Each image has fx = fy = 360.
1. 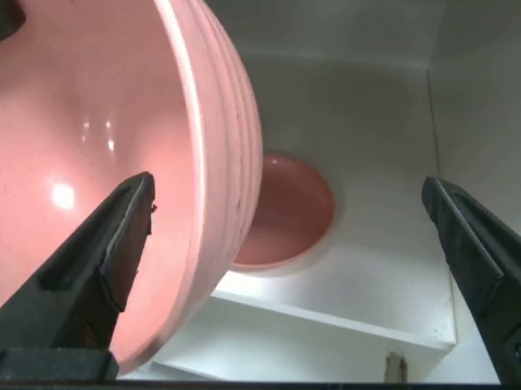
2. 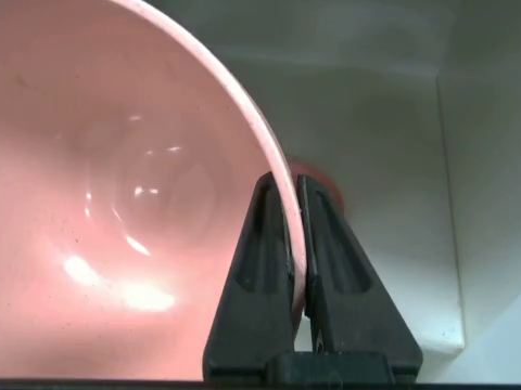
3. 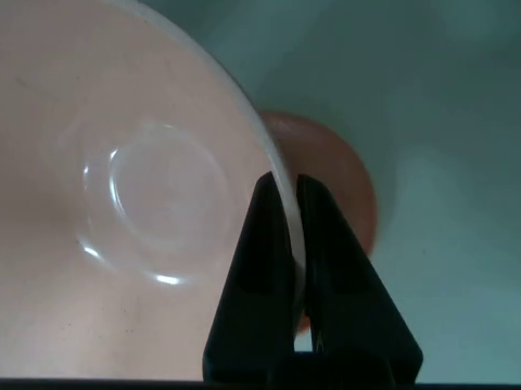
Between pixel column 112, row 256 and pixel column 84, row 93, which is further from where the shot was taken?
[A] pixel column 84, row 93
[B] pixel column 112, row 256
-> [B]
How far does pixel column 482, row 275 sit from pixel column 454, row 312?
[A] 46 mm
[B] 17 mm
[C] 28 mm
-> [C]
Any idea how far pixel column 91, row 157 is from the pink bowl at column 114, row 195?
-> 21 mm.
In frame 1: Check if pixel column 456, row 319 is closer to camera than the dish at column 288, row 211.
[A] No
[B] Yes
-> [B]
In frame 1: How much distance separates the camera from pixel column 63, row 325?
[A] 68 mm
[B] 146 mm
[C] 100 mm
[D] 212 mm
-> [A]
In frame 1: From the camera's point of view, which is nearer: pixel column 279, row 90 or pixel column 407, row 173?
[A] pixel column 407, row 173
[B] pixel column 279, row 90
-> [A]
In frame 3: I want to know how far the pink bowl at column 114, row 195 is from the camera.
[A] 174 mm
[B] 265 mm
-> [A]
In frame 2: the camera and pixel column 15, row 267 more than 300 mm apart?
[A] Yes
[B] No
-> [B]
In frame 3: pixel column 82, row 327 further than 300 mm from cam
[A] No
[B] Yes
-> [A]
